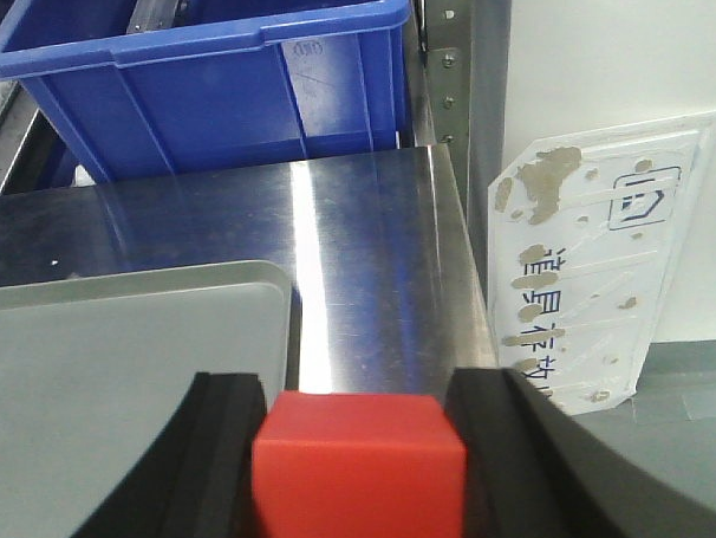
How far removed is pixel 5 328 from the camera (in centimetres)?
45.5

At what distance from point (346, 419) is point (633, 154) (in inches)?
32.48

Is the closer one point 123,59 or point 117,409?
point 117,409

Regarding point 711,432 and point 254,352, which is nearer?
point 254,352

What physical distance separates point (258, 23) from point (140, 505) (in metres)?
0.438

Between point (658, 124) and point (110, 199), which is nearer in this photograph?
point (110, 199)

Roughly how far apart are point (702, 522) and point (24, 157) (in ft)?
2.353

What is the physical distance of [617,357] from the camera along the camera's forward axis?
110.6cm

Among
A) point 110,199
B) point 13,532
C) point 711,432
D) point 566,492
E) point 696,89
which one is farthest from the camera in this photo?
point 711,432

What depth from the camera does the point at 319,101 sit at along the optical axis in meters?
0.521

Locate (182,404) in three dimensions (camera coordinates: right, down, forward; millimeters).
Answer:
(-30, 23, 101)

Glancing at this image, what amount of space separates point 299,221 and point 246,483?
0.415 m

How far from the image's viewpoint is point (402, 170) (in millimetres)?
528

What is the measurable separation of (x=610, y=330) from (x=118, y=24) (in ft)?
2.956

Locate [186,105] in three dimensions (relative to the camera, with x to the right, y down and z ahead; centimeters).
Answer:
(-15.2, -14.5, 51.8)

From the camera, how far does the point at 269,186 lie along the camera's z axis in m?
0.535

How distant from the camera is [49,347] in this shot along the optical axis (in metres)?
0.434

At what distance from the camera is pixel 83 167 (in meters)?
0.570

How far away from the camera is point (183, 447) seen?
0.090 metres

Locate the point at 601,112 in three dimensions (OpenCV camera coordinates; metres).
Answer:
(0.316, -0.203, 0.765)

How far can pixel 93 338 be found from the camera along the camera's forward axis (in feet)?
1.421

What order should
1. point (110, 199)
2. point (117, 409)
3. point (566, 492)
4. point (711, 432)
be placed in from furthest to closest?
1. point (711, 432)
2. point (110, 199)
3. point (117, 409)
4. point (566, 492)

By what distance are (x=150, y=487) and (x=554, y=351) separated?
3.513 ft
